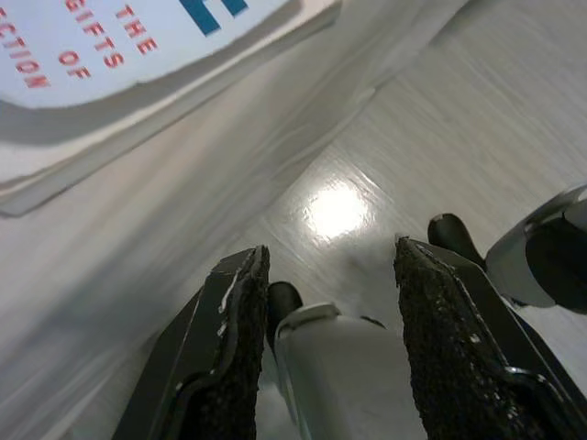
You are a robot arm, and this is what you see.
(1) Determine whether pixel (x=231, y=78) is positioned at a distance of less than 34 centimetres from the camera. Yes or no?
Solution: Yes
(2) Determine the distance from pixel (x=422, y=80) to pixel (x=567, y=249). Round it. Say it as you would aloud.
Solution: Forty-five centimetres
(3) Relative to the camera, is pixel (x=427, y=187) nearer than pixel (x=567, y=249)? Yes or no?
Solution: No
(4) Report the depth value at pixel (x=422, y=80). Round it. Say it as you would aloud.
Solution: Sixty-nine centimetres
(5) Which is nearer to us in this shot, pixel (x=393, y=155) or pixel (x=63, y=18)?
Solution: Pixel (x=63, y=18)
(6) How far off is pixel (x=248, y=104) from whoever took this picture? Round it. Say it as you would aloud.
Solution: Nineteen centimetres
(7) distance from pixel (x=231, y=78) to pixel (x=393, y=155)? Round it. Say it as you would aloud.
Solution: Fifty-five centimetres
